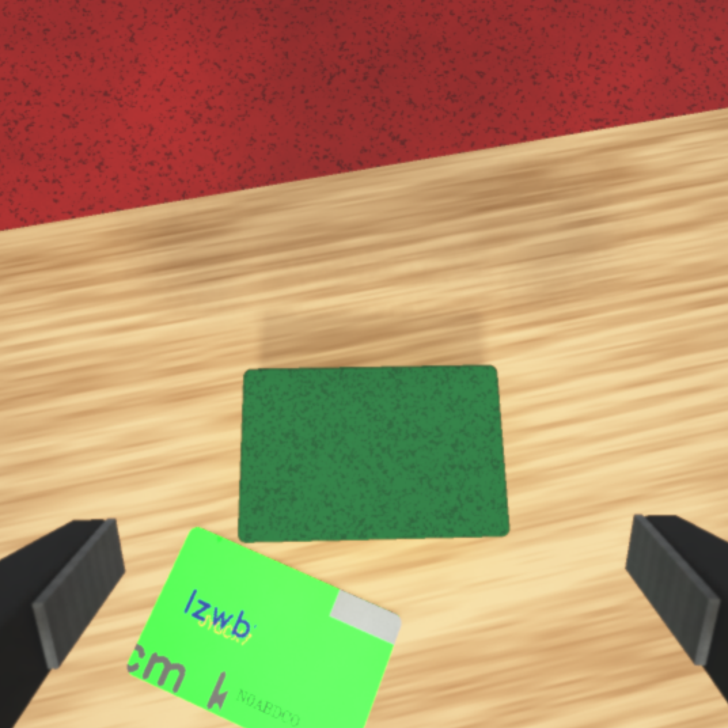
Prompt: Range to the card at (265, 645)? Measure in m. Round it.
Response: Approximately 0.18 metres.

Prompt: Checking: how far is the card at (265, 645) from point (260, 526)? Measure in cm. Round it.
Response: Looks like 5 centimetres.

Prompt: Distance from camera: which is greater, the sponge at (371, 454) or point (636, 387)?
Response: Point (636, 387), I'd say.

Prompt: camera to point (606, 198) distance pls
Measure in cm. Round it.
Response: 22 centimetres, roughly.

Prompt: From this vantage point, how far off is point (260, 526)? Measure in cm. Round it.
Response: About 16 centimetres.

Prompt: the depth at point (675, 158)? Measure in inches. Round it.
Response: Estimated at 9 inches.

